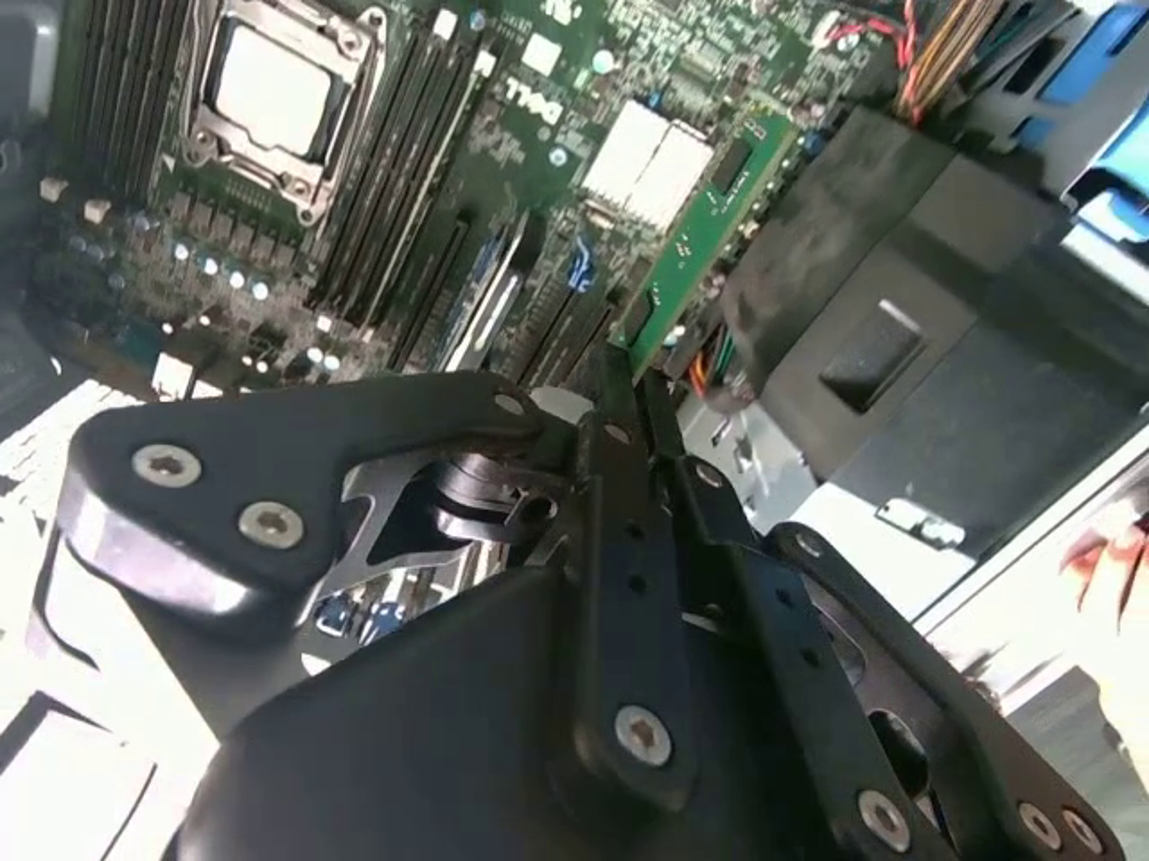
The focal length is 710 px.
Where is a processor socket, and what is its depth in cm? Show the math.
Location: (289, 76)
Endpoints: (197, 60), (363, 125)
Apparent size = √((363 - 197)² + (125 - 60)²) = 178 px
True size ≈ 7.4 cm
Depth = focal length × true size / apparent size = 710 × 7.4 / 178 = 29.5 cm
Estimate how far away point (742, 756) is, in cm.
7.6
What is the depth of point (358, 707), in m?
0.063
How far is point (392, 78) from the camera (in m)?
0.305
